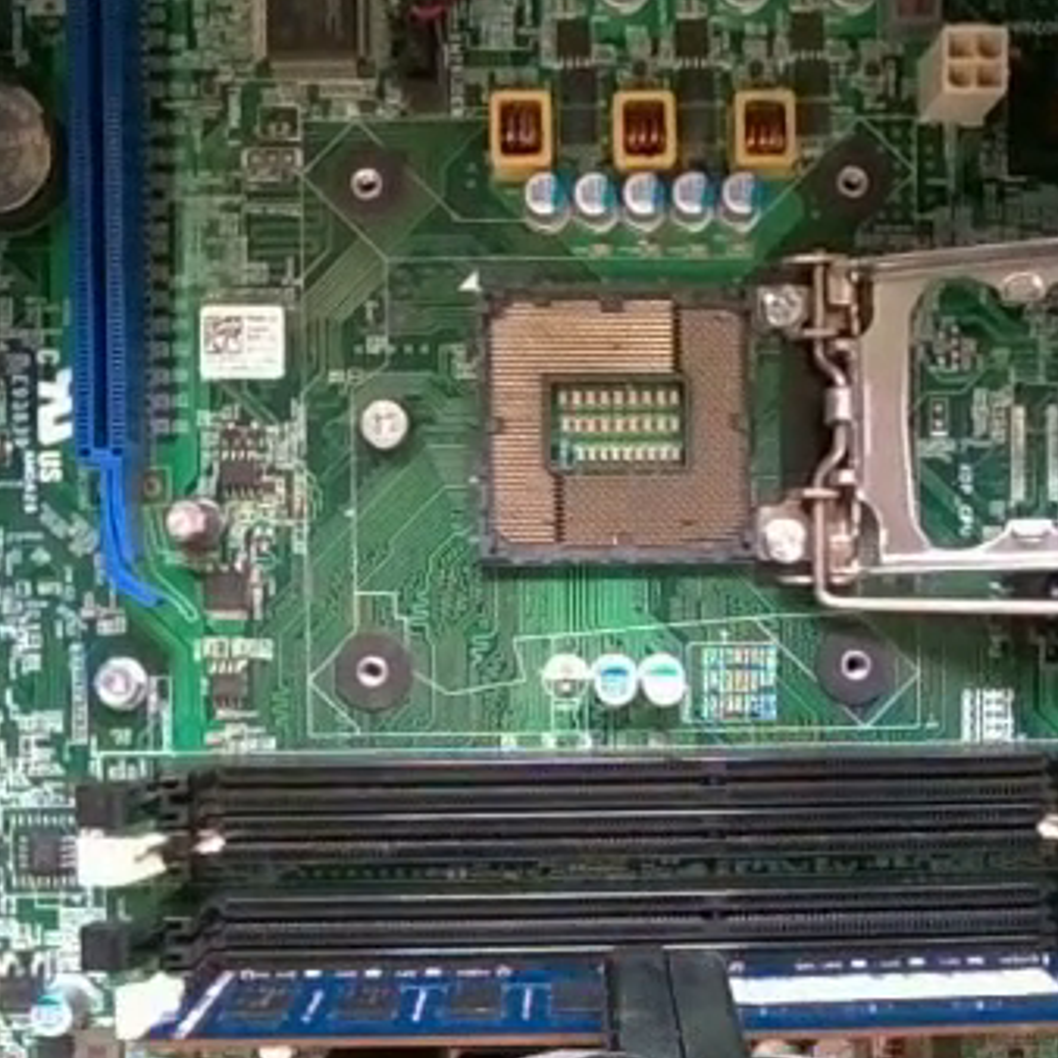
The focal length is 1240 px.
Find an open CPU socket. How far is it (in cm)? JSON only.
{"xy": [624, 424], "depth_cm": 19.1}
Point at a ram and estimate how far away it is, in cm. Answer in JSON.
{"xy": [386, 1003], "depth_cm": 17.8}
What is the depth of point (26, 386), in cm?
19.0
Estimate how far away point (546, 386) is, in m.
0.190
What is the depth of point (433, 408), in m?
0.191
